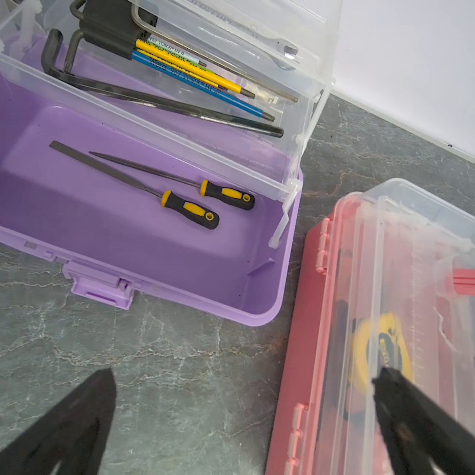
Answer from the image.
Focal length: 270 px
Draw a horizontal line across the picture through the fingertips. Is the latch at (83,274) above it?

Yes.

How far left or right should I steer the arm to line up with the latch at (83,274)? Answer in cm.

Left: 10.1 cm.

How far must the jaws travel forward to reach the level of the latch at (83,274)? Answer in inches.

3.2 in.

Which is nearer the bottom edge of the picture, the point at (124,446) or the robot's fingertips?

The point at (124,446).

